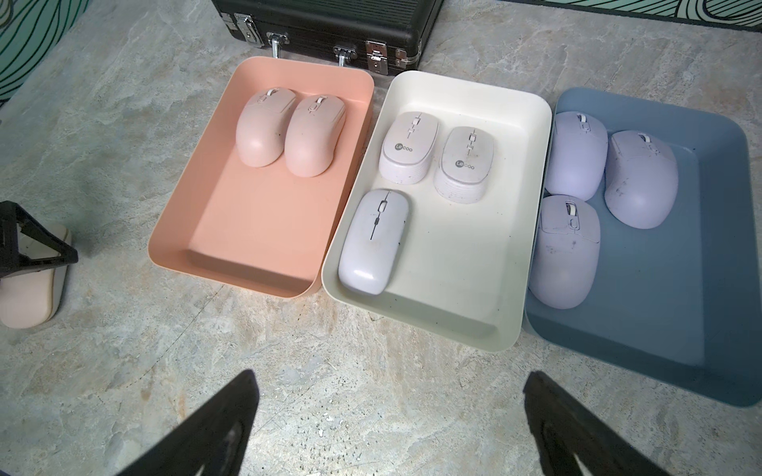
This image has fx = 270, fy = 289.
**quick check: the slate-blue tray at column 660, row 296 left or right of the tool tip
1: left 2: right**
2: right

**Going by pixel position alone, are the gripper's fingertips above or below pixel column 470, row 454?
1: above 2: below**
1: above

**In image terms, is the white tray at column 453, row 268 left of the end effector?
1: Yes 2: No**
2: No

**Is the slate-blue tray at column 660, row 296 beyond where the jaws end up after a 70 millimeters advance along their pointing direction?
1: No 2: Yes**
2: Yes

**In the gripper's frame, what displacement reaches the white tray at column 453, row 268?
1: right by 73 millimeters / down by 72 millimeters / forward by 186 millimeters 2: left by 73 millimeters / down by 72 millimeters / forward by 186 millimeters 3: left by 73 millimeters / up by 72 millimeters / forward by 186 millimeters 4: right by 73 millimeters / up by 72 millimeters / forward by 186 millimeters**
1: right by 73 millimeters / down by 72 millimeters / forward by 186 millimeters

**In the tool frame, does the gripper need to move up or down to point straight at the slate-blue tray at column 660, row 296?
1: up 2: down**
2: down

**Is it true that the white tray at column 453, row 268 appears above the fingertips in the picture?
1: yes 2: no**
1: yes

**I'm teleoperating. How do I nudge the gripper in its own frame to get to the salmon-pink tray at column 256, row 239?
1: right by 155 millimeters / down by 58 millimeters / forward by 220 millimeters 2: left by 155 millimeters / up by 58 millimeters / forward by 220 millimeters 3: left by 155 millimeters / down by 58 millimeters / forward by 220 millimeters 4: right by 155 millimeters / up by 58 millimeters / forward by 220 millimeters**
3: left by 155 millimeters / down by 58 millimeters / forward by 220 millimeters

